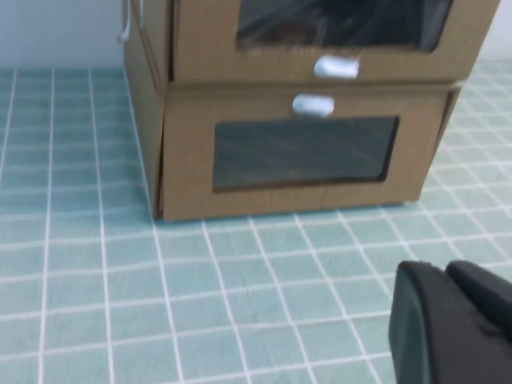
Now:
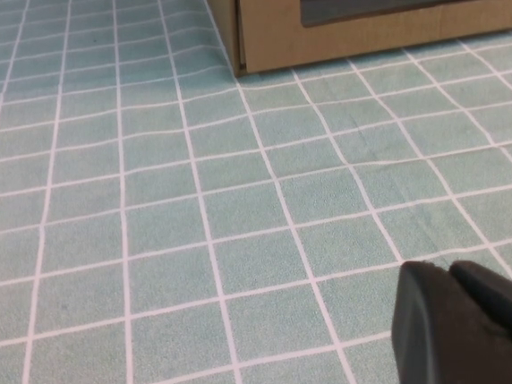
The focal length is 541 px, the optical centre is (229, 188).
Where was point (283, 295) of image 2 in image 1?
out of view
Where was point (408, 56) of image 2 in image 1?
[295, 218]
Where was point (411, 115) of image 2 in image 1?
[288, 279]
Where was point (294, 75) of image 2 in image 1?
[203, 224]
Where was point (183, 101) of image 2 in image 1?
[105, 240]
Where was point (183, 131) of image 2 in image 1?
[102, 272]
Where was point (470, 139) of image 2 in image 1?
[329, 309]
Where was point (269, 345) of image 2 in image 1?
out of view
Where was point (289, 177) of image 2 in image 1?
[186, 333]
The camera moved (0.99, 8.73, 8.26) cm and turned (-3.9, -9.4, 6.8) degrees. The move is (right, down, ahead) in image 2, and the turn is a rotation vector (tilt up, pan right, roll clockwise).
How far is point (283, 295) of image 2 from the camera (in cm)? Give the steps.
Match in image 1: out of view, so can't triangulate
Depth by eye: about 26.9 cm
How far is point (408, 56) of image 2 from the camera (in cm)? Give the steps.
Match in image 1: (295, 218)
Lens distortion: small
Without the rotation = (295, 218) rotated by (3.9, 9.4, -6.8) degrees = (389, 168)
Disparity in y = 168 - 56 = 112 px
Pixels from centre = 168 - 188 = -20 px
Depth = (focal length * move down - pixels from centre * move ahead) / disparity = (541 * 8.73 - (-20) * 8.26) / 112 = (4722.93 - (-165.2)) / 112 = 4888.13 / 112 = 43.6 cm
